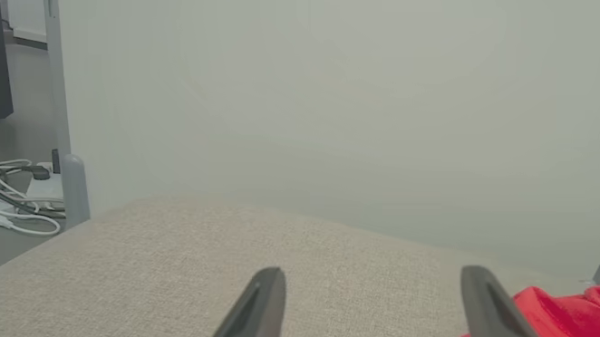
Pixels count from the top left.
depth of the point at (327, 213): 31.0 inches.
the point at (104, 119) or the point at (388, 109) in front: The point at (388, 109).
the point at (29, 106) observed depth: 77.5 inches.
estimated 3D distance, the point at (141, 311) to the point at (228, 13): 20.9 inches.
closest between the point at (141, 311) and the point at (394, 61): The point at (141, 311).
